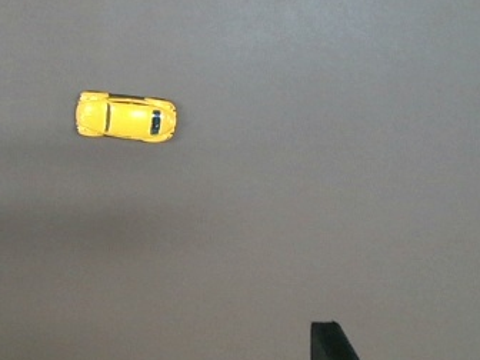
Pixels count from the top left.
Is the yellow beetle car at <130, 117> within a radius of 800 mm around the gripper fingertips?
Yes
